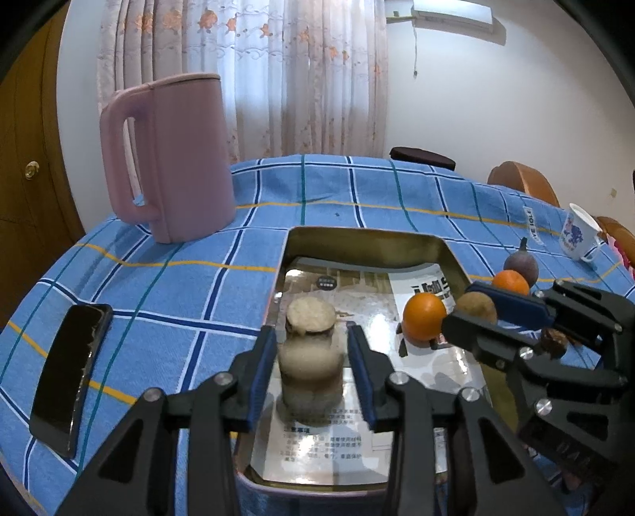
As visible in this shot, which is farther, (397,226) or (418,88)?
(418,88)

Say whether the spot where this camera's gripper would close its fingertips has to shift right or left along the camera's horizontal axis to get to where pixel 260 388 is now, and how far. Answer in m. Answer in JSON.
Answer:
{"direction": "left", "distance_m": 0.018}

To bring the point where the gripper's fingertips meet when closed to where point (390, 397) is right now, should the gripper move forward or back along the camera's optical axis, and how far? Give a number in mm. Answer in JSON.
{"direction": "back", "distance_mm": 59}

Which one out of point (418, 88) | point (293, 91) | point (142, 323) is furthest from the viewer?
point (418, 88)

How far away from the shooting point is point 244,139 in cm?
102.7

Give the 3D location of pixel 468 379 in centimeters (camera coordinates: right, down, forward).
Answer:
(11.7, 8.0, 13.9)

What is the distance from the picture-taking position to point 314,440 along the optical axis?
0.378 ft

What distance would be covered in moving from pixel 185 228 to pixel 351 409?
0.894 ft

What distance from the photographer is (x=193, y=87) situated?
190 millimetres

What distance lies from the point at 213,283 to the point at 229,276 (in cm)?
1.8

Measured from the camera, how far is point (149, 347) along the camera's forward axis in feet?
0.514

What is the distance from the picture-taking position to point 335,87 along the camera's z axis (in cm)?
131.1

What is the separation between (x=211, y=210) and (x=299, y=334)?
0.730 feet

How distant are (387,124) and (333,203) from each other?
2411 mm

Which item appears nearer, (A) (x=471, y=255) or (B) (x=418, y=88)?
(A) (x=471, y=255)

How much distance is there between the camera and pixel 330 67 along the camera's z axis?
1.179 m

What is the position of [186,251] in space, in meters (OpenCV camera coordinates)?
(-0.150, -0.024, 0.265)

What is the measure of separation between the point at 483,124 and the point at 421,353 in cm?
262.1

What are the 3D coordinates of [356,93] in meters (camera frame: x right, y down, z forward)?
(0.374, -1.469, 1.579)

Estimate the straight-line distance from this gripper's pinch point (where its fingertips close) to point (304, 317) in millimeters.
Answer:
23

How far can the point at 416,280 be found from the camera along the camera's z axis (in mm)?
225

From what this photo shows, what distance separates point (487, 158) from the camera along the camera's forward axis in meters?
1.758

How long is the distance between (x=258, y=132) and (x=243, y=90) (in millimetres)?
239

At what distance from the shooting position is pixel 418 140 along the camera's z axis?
2.069m

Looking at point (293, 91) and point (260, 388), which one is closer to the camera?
point (260, 388)

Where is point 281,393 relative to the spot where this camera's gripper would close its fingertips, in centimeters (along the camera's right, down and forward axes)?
(-1.8, 4.2, 0.9)

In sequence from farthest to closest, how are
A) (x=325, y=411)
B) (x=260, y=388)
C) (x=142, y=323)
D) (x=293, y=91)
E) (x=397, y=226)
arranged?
(x=293, y=91), (x=397, y=226), (x=142, y=323), (x=325, y=411), (x=260, y=388)
